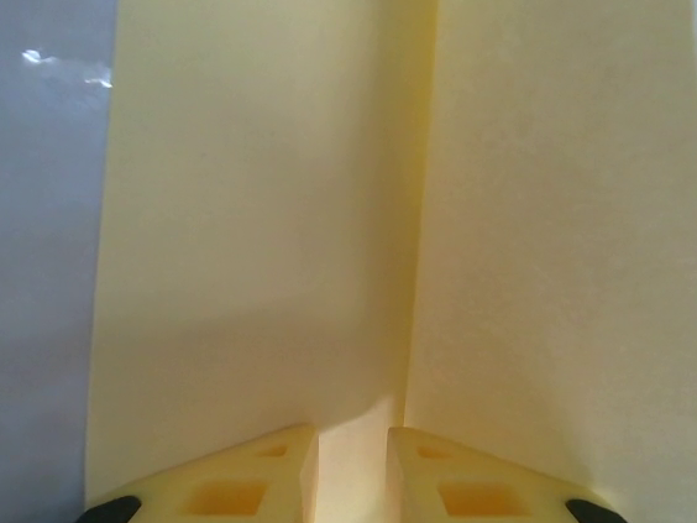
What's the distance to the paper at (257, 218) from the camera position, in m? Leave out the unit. 0.064
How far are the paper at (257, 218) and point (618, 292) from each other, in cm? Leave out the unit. 5.3
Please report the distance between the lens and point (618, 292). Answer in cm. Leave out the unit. 7.0
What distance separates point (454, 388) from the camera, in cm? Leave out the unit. 8.7
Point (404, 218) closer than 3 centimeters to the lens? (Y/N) N
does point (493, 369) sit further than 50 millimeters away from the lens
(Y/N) Y
